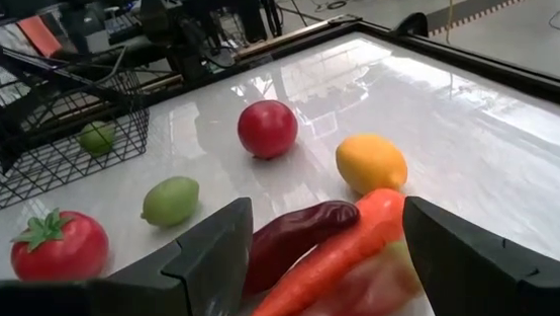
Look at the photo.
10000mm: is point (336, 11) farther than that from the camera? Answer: No
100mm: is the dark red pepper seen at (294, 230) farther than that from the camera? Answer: Yes
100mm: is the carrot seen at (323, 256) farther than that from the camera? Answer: Yes
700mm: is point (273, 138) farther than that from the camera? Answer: No
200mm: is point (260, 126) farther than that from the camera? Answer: Yes
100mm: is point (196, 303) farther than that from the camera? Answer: No
